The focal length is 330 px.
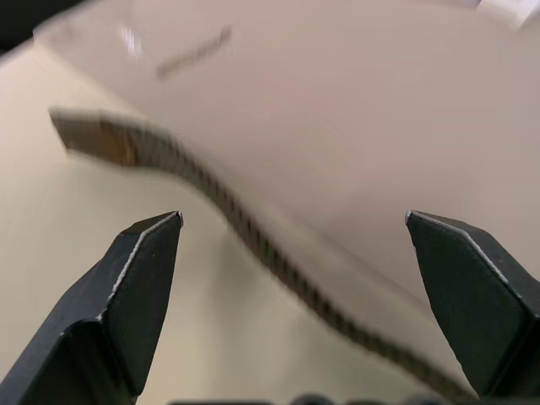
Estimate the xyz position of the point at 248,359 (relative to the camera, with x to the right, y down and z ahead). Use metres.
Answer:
(-0.008, 0.059, 0.124)

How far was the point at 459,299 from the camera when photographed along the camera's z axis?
75 mm

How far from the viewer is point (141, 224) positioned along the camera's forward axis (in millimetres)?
83

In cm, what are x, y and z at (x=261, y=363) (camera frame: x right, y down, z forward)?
(-0.3, 6.0, 12.3)

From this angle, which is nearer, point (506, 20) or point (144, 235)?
point (144, 235)

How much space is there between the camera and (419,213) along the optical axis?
0.098 meters

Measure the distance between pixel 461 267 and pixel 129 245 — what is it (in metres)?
0.073

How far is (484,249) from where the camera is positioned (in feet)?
0.229

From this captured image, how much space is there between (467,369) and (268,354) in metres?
0.070

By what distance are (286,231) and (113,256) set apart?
91 millimetres

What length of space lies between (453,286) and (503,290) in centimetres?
1.6

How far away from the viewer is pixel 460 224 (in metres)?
0.082

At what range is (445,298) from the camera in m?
0.081

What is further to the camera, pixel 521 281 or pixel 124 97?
pixel 124 97

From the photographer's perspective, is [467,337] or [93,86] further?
[93,86]

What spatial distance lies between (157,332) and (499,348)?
73mm

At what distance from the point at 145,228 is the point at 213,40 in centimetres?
19.1

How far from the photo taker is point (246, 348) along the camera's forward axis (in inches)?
4.97

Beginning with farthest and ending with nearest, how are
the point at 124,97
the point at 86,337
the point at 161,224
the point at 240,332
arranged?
the point at 124,97 → the point at 240,332 → the point at 161,224 → the point at 86,337

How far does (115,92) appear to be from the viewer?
0.680 feet

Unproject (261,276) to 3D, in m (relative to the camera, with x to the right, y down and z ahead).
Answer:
(-0.003, 0.031, 0.141)

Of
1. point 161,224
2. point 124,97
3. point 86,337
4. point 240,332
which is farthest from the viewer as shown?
point 124,97

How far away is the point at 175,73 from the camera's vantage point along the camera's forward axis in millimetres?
214
